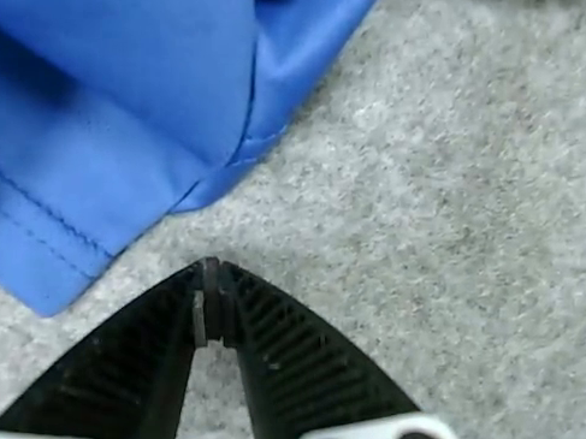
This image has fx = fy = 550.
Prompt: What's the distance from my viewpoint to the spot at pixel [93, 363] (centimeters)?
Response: Approximately 9.1 cm

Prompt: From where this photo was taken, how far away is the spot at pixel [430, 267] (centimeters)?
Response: Approximately 13.8 cm

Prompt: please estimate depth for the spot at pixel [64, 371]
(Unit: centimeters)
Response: Approximately 8.9 cm

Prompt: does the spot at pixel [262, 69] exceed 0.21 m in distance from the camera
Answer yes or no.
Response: No

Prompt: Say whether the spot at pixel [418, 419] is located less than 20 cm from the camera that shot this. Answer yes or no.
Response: Yes

